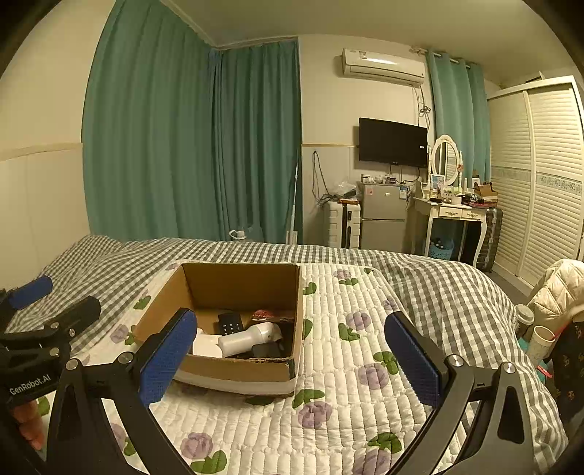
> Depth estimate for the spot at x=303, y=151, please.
The depth is 207.7 cm.
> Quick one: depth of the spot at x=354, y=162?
Somewhere near 202.2 cm.
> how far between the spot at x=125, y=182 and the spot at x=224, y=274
My estimate is 115.6 cm.
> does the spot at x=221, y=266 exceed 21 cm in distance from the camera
yes
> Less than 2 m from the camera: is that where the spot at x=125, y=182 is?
yes
